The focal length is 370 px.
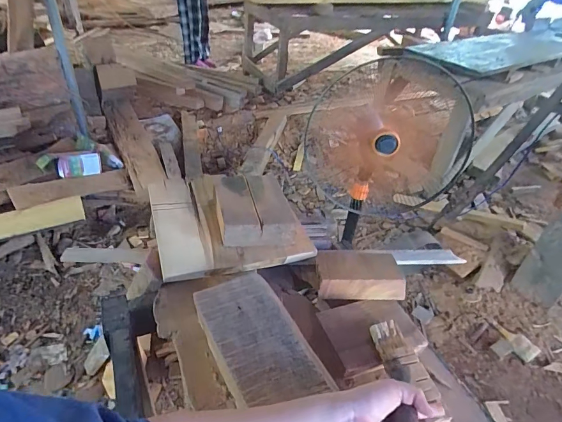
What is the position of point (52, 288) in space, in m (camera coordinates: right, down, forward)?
(-1.005, 0.341, 1.548)

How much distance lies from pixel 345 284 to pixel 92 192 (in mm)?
1815

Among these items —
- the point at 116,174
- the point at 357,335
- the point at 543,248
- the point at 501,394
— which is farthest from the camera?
the point at 116,174

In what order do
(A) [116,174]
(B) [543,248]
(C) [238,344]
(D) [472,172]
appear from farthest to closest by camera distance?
(D) [472,172] > (A) [116,174] > (B) [543,248] > (C) [238,344]

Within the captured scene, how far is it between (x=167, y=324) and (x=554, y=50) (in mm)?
2677

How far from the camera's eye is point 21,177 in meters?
1.956

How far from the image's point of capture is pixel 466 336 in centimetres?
152.0

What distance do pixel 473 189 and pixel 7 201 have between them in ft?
7.643

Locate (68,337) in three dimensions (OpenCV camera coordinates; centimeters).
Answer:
(-81.5, 48.5, 135.4)

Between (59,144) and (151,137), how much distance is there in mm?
631

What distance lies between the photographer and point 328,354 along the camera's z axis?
1.944ft

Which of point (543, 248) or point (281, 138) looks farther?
point (281, 138)

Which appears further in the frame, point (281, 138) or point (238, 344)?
point (281, 138)

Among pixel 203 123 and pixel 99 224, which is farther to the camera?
pixel 203 123

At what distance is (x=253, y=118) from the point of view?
2867 millimetres

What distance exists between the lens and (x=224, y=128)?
2.865 m

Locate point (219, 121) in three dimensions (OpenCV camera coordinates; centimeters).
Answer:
(-48.5, -70.1, 285.6)

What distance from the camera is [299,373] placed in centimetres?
49.4

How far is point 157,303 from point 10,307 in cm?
124.5

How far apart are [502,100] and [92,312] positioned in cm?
234.2

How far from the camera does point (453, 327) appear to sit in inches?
61.06

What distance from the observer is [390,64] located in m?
2.354

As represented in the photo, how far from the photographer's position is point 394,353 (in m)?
0.556
